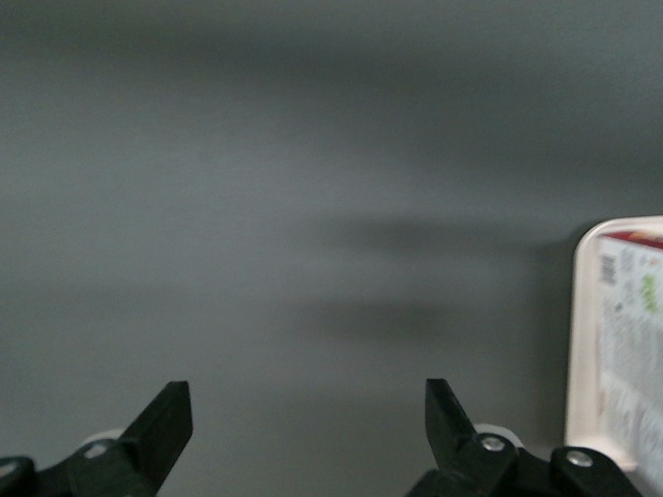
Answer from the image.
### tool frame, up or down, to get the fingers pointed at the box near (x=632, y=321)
down

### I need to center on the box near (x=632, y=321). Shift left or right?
right

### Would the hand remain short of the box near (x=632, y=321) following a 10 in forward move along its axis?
no

